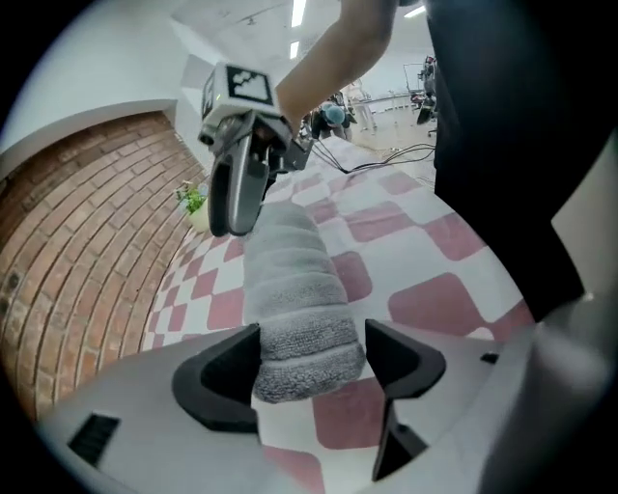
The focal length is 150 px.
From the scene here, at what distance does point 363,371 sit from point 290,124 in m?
0.266

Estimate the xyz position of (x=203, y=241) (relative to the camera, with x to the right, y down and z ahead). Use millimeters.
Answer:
(-355, -30, 411)

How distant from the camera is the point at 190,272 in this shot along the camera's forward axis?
0.325 m

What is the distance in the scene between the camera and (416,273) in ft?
0.440

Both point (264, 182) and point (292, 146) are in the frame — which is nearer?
point (264, 182)

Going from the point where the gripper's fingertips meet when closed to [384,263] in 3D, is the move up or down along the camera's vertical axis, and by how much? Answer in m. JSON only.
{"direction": "up", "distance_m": 0.039}

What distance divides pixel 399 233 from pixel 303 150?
177 millimetres

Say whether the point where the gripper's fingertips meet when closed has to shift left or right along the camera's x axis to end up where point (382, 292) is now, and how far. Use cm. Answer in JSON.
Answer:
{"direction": "right", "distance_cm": 6.4}

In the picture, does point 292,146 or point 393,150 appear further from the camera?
point 393,150

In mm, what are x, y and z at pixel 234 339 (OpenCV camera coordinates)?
(-49, 56, 77)

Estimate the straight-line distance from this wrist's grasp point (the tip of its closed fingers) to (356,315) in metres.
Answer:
0.045

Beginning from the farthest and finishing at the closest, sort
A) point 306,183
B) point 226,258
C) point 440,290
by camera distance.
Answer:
point 306,183 > point 226,258 > point 440,290

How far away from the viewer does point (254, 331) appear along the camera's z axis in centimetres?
9.4

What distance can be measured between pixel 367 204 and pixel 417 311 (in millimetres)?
174

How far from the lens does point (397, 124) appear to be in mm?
2596

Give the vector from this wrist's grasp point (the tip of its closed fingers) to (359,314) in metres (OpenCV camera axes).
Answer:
(0.039, 0.010, 0.025)

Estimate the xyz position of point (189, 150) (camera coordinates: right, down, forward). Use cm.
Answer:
(-79.5, -65.0, 66.8)

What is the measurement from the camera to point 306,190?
330mm

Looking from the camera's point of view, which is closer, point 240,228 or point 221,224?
point 240,228

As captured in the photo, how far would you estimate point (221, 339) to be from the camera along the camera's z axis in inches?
2.90

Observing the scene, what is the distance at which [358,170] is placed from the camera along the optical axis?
306 millimetres

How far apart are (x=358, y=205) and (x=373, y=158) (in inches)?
7.82

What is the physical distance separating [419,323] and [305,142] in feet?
0.884

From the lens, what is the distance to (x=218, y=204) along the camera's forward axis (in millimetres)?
166

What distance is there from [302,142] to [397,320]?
10.02 inches

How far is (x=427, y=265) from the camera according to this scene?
0.134 metres

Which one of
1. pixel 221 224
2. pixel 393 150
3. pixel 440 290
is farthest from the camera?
pixel 393 150
